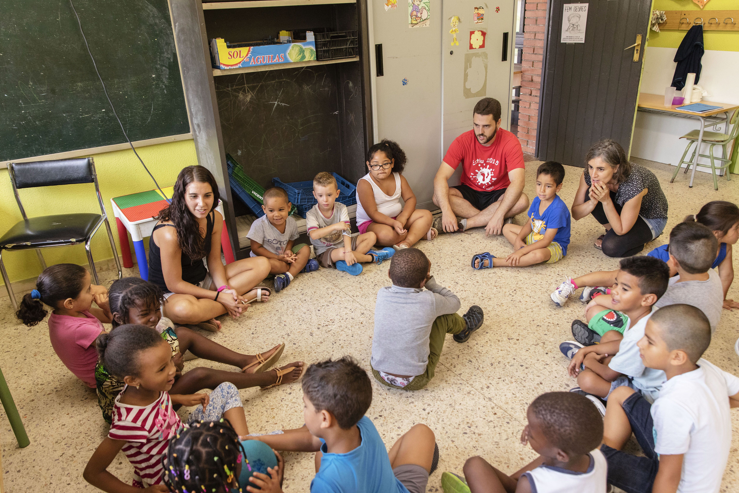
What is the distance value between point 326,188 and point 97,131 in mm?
1456

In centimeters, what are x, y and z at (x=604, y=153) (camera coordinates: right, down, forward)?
(133, -52, 294)

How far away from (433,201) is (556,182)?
1166 millimetres

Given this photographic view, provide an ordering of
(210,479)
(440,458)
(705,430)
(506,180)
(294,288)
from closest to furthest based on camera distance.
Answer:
(210,479) < (705,430) < (440,458) < (294,288) < (506,180)

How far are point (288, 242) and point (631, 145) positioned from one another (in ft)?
11.9

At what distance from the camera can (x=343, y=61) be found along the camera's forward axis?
3.40 meters

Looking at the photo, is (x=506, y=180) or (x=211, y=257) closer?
(x=211, y=257)

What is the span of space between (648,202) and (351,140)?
210cm

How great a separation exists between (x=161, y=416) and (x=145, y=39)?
251cm

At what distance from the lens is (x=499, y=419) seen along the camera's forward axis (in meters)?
1.99

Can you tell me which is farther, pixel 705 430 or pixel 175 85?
pixel 175 85

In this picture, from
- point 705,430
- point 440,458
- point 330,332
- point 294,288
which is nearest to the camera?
point 705,430

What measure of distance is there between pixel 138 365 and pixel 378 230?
207cm

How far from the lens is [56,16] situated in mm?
2990

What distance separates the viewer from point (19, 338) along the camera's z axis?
2777 mm

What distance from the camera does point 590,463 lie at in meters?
1.24

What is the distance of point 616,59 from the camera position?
447 cm

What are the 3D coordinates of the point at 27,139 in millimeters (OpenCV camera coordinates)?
(-1976, -615, 3089)

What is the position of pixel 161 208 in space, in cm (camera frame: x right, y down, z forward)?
(-122, -22, 310)

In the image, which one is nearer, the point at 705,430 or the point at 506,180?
the point at 705,430

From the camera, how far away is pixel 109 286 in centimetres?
324

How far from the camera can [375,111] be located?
11.9 ft

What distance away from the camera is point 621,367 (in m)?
1.78
